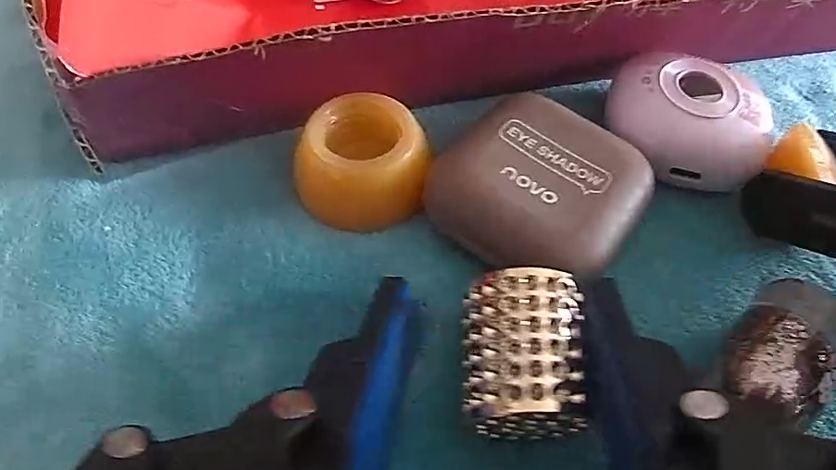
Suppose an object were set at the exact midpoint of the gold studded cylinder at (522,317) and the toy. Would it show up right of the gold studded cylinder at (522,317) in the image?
yes
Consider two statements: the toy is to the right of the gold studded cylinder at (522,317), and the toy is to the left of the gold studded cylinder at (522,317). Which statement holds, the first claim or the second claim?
the first claim
